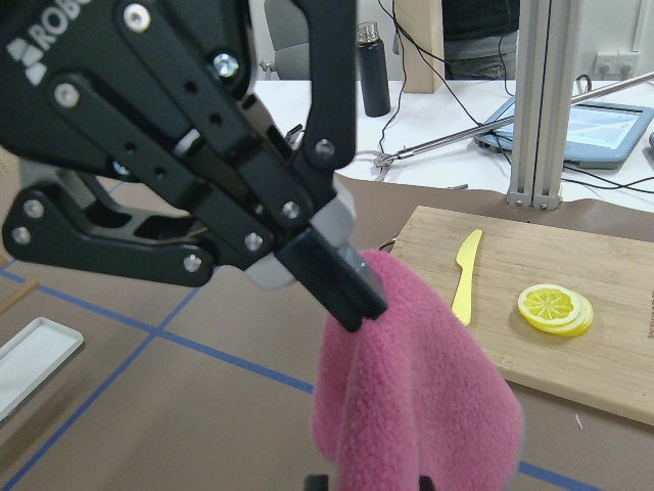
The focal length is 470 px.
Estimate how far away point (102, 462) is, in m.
0.490
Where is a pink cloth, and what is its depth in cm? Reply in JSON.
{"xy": [399, 386], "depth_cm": 16.0}
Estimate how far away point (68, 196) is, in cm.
14.4
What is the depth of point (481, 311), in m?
0.527
